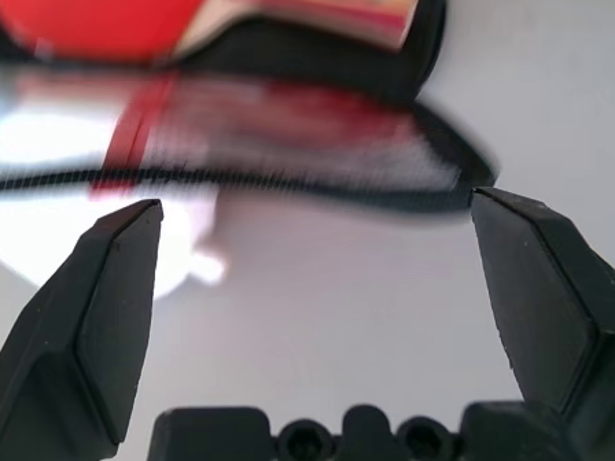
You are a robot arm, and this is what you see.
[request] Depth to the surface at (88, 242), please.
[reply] It's 9.6 centimeters away.
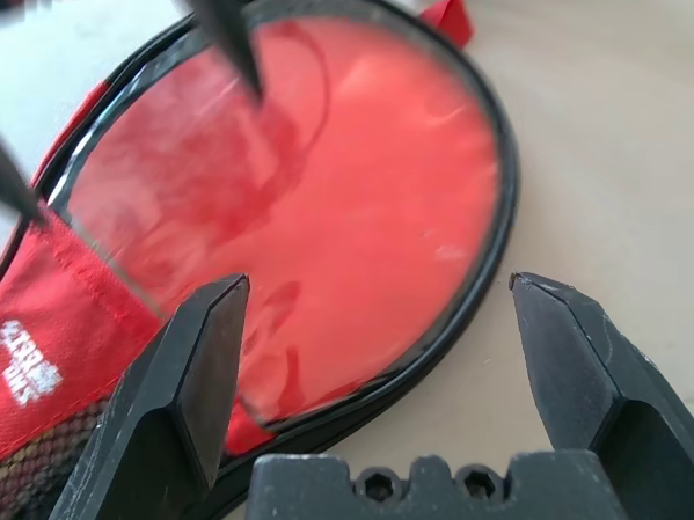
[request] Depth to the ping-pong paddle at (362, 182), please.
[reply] It's 18.8 centimeters away.
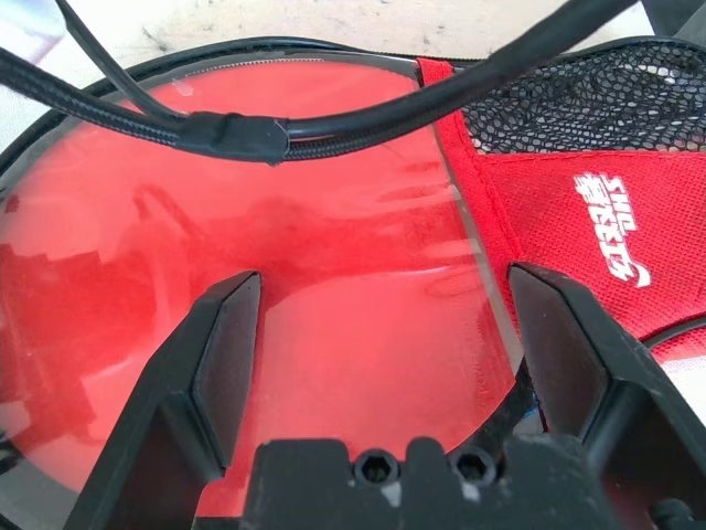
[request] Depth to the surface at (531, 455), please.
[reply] It's 6.1 centimeters away.
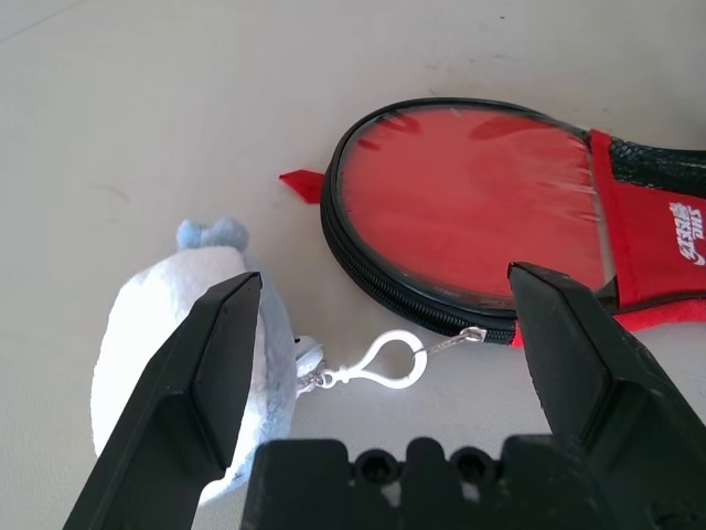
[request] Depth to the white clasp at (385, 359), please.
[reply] It's 20.9 centimeters away.
